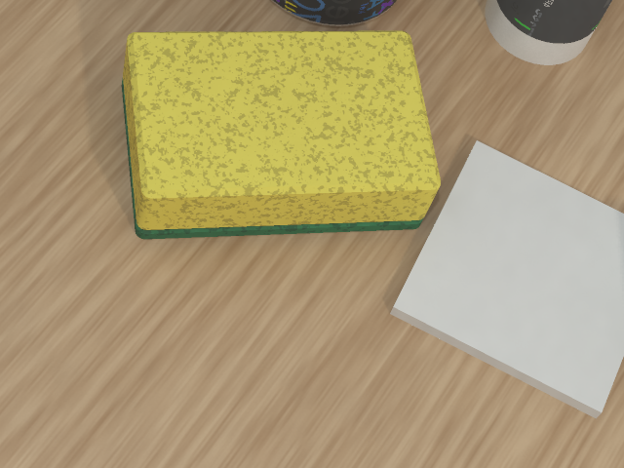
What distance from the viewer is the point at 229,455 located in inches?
19.14

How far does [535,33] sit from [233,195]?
0.503 feet

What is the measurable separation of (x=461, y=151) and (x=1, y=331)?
0.190m

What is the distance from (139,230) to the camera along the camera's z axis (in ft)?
1.689

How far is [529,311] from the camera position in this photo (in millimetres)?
527

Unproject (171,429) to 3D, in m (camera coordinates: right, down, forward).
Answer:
(-0.047, 0.066, 0.487)

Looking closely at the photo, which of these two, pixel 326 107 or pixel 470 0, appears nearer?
pixel 326 107

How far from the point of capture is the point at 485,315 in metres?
0.523

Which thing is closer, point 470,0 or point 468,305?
point 468,305

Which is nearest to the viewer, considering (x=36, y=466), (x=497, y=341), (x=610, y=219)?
(x=36, y=466)

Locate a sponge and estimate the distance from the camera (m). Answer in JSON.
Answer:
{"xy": [276, 133], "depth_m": 0.513}

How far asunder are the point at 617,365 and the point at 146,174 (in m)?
0.182

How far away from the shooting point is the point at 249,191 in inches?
19.69

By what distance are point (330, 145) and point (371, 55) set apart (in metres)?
0.045

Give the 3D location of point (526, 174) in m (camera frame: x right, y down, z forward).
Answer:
(0.082, -0.023, 0.556)

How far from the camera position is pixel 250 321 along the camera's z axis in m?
0.511

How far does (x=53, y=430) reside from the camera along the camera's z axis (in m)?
0.479

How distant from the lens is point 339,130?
51.8 cm
